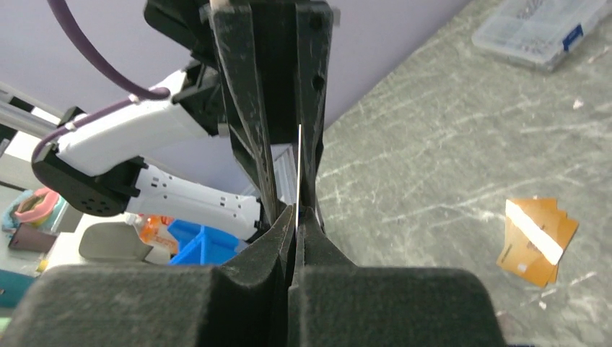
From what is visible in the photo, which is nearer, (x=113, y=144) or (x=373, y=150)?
(x=113, y=144)

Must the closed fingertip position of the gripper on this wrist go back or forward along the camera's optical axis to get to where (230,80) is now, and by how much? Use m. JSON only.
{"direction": "forward", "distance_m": 0.027}

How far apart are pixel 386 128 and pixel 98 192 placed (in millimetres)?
495

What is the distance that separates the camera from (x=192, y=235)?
2.989ft

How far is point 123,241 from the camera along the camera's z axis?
2.41 metres

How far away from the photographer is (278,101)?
0.687 feet

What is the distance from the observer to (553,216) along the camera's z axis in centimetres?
37.0

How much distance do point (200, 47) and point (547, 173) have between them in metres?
0.43

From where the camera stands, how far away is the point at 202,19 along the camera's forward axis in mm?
240

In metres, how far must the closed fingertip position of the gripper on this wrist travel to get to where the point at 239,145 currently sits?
0.09

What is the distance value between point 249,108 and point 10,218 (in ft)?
10.72

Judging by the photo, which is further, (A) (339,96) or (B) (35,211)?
(B) (35,211)

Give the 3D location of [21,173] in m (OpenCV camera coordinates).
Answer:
(-2.508, 0.010, 2.675)

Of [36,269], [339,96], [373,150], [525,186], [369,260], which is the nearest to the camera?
[525,186]

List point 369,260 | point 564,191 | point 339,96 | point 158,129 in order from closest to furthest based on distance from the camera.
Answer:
point 158,129 → point 564,191 → point 369,260 → point 339,96

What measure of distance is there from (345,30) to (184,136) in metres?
0.45

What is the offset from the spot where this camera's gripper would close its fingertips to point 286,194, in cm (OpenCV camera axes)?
(-5.6, 3.6, 61.2)

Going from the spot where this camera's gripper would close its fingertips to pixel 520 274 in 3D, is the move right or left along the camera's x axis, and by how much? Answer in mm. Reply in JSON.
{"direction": "right", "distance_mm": 254}

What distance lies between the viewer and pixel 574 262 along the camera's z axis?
1.117ft

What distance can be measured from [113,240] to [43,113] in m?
2.04

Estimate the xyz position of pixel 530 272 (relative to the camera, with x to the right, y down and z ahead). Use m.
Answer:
(0.255, 0.117, 0.362)

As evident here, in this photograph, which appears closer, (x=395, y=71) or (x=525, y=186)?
(x=525, y=186)

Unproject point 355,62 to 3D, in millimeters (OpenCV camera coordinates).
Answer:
(98, -244, 699)

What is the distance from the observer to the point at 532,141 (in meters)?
0.42

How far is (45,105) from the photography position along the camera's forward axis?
2.185 ft

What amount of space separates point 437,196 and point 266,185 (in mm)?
383

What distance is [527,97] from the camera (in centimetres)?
45.4
